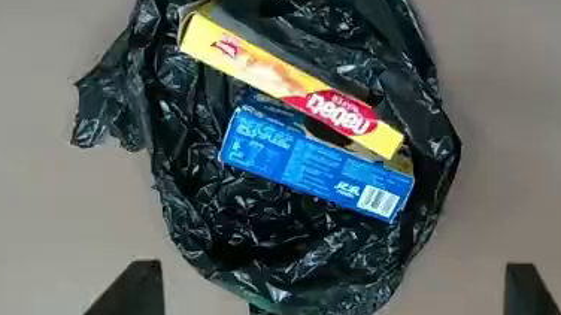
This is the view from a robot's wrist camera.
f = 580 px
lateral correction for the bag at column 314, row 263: 5 cm to the left
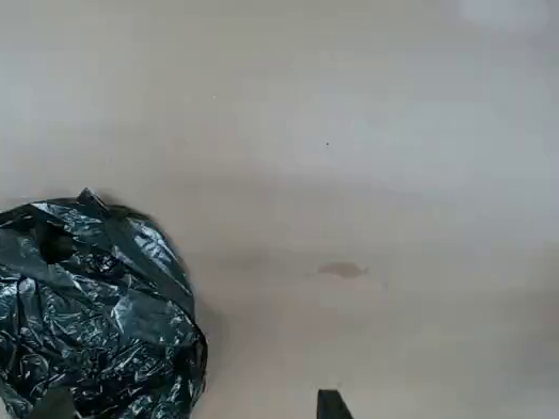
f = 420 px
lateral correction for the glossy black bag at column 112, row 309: 11 cm to the left
